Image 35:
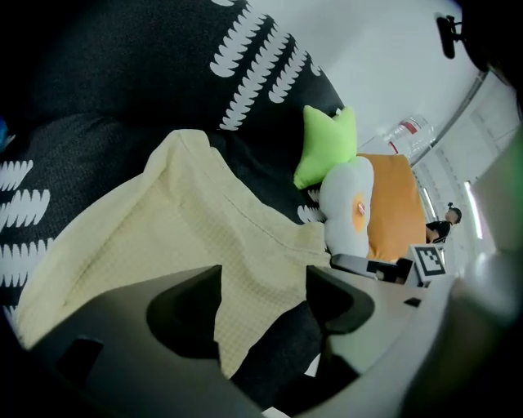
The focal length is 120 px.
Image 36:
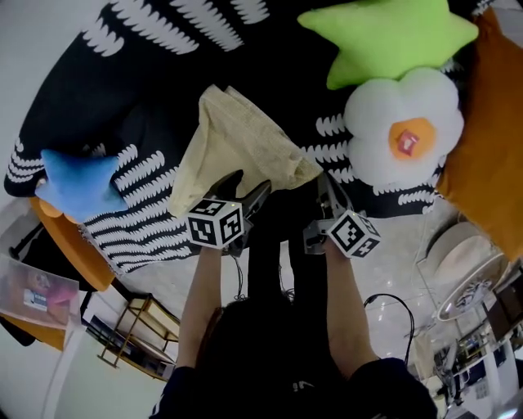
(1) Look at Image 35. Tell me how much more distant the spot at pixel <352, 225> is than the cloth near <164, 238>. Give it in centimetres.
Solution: Roughly 17.3 centimetres.
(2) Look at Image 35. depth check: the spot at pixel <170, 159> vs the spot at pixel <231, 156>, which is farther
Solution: The spot at pixel <231, 156>, I'd say.
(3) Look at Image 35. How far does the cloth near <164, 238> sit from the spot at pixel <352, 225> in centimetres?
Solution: ~37.9 centimetres
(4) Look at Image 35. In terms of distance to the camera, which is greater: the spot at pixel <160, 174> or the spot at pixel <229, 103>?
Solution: The spot at pixel <229, 103> is further away.
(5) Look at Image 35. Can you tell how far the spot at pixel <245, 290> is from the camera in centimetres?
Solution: The depth is 13.0 centimetres.
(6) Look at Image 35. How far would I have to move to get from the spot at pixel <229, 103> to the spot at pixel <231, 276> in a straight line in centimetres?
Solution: approx 30.2 centimetres
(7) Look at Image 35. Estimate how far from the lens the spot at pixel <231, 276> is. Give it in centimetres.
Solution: The camera is 13.1 centimetres from the spot at pixel <231, 276>.
